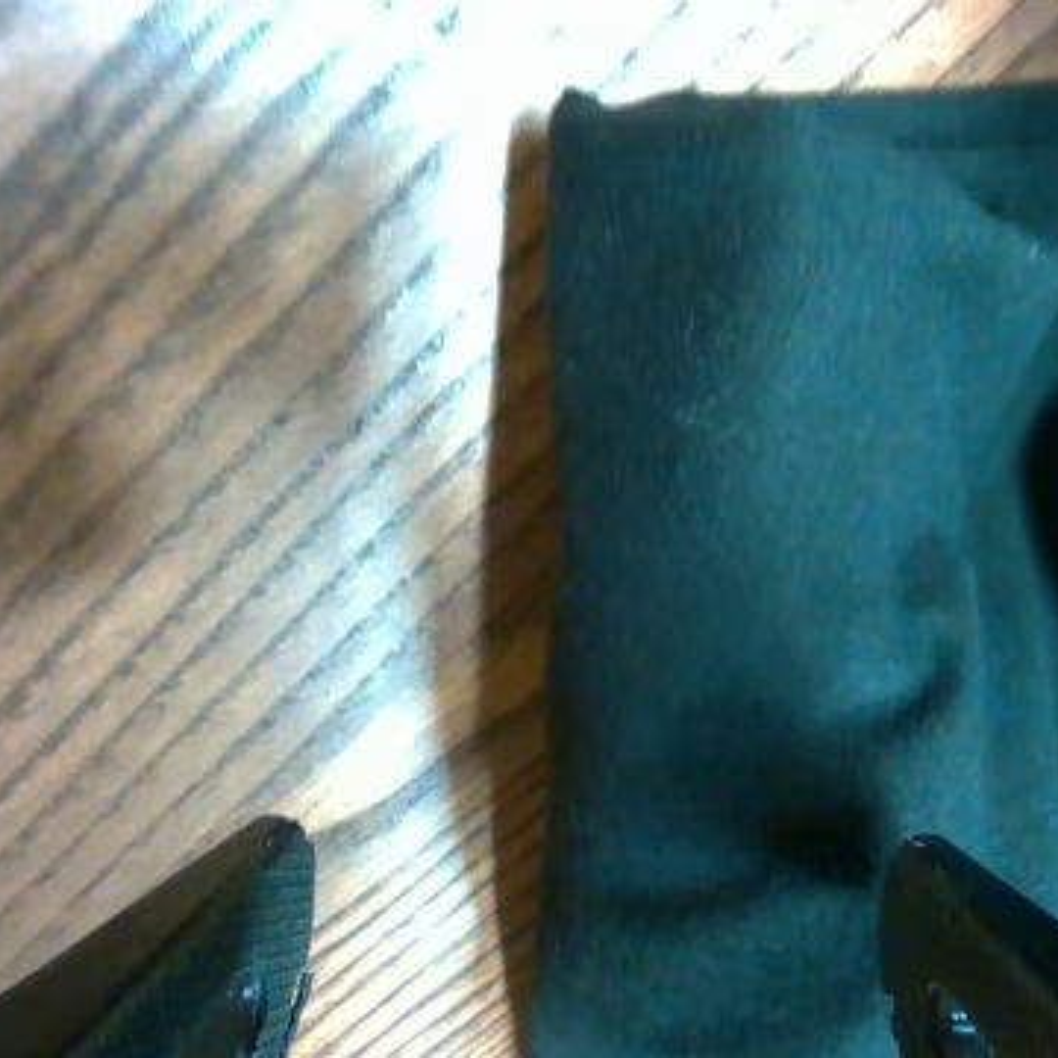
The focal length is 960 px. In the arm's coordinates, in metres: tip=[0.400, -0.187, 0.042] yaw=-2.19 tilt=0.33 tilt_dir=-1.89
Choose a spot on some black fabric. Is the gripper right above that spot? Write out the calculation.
Black fabric: at (1050, 365)
Going straight down, the gripper lands at: (541, 752)
Offset right in the picture ≈ 0.076 m
Offset up in the picture ≈ 0.041 m
Picture right, in the arm's axes = (cos(yaw), sin(yaw)) = (cos(-2.19), sin(-2.19)) = (-0.580, -0.814)
Picture up, in the arm's axes = (-sin(yaw), cos(yaw)) = (0.814, -0.580)
Move = offset right × picture right + offset up × picture up = 0.076 × (-0.580, -0.814) + 0.041 × (0.814, -0.580) = (-0.011, -0.086) m
New position = tip + move = (0.400, -0.187) + (-0.011, -0.086) = (0.389, -0.273) m
Distance to move = √((-0.011)² + (-0.086)²) = 0.087 m
Lined up (within 0.02 m)? 0.087 ≥ 0.02, so no
